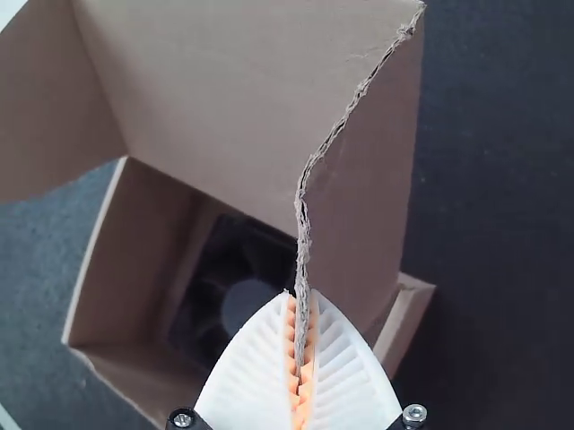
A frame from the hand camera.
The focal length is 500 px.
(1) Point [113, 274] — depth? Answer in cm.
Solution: 28.3 cm
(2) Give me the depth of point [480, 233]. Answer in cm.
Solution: 27.5 cm
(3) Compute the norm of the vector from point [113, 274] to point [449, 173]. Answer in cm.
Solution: 21.4 cm
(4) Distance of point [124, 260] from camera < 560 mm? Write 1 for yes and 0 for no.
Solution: 1
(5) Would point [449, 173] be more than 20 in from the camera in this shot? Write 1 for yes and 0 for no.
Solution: 0
